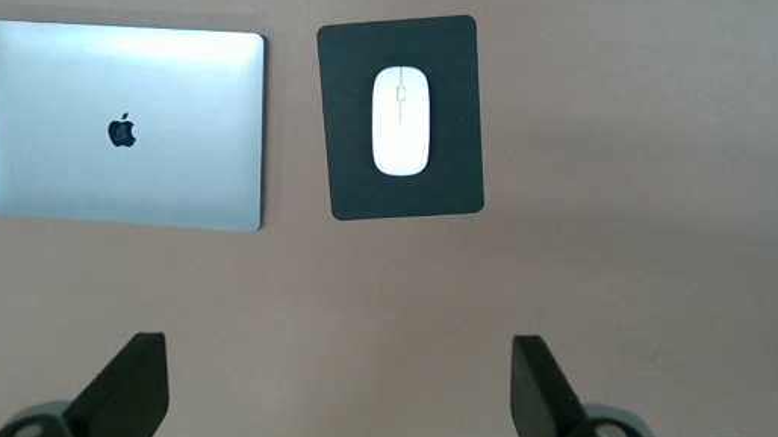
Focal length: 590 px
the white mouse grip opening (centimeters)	6
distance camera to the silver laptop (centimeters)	62
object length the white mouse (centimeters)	11
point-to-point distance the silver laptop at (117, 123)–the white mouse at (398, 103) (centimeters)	30
